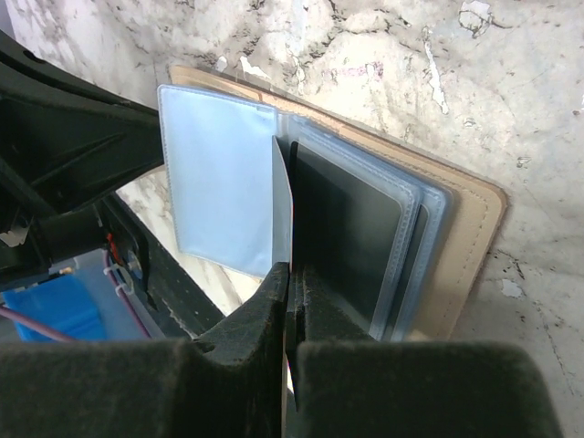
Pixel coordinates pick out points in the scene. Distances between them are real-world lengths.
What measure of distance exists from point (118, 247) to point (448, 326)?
37.1cm

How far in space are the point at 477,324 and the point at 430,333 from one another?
0.061 feet

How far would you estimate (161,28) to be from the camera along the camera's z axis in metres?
0.217

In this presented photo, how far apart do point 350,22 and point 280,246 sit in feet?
0.325

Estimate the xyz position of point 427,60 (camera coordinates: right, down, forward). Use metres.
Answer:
(0.038, -0.044, 0.107)

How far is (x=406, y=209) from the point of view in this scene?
0.400 feet

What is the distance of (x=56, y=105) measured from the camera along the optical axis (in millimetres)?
176

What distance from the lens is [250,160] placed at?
0.176 metres

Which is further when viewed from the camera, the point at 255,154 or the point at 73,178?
the point at 73,178

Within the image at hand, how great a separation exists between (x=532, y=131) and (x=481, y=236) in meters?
0.032

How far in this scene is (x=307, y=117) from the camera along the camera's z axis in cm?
15.0

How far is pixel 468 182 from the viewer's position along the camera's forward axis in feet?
0.357

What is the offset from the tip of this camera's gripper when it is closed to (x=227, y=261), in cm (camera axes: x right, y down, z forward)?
(-3.5, 0.3, 6.4)

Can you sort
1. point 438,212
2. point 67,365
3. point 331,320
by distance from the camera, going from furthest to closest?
point 438,212 → point 331,320 → point 67,365

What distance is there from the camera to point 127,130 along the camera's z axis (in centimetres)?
19.7

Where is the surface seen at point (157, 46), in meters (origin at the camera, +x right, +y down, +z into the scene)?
(-0.076, -0.097, 0.226)

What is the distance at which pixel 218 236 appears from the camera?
0.678 feet

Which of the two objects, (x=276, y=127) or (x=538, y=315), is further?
(x=276, y=127)

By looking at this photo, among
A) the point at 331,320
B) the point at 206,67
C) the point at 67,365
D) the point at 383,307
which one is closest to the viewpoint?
the point at 67,365

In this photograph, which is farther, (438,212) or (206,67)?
(206,67)

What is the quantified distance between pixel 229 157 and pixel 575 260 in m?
0.137

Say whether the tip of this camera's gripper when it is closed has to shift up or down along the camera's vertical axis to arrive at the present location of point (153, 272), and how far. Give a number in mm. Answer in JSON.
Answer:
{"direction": "down", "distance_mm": 31}

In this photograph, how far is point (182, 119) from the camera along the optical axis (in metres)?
0.182

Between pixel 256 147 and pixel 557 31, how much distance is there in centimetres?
11.6

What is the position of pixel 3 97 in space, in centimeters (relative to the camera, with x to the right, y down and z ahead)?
(-11.9, -5.0, 16.7)

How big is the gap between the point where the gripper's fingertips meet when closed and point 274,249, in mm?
44

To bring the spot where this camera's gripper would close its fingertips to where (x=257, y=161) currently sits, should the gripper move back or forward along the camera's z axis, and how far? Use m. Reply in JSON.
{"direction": "forward", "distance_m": 0.025}
